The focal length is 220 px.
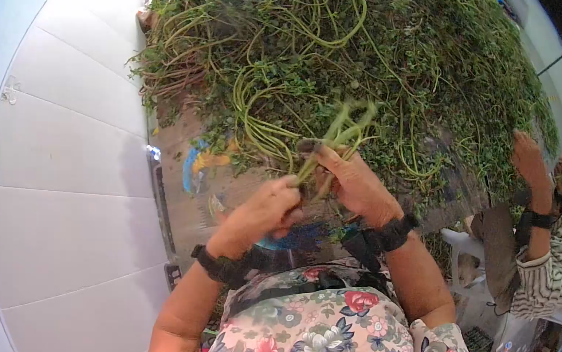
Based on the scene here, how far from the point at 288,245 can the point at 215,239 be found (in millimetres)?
159

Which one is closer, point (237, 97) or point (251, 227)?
point (251, 227)

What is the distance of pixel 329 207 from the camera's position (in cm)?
37.8

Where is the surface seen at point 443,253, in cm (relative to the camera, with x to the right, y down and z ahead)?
(92.2, 39.5, 94.9)

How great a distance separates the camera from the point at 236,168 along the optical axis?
0.408 metres

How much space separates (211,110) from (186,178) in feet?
0.483

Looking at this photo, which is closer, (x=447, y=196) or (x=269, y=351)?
(x=269, y=351)

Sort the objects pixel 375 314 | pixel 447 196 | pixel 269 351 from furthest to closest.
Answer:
1. pixel 447 196
2. pixel 375 314
3. pixel 269 351

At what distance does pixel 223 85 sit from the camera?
42.9 cm

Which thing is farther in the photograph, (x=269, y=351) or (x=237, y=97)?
(x=237, y=97)

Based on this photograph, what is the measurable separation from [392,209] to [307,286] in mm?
159

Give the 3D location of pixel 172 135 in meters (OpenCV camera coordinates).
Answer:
(-0.232, -0.092, 0.440)

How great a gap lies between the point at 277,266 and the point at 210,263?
0.505 ft

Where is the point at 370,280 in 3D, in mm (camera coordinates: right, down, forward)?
(150, 165, 317)

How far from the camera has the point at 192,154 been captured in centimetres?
42.6

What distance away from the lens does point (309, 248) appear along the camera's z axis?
14.80 inches

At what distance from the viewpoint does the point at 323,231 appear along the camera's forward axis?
37.5cm

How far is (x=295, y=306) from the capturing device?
0.800ft

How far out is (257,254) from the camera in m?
0.385

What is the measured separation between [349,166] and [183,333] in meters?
0.314

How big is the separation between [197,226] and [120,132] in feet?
3.260

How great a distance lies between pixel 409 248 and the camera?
0.815 ft

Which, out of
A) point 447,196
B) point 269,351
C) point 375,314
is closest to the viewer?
point 269,351
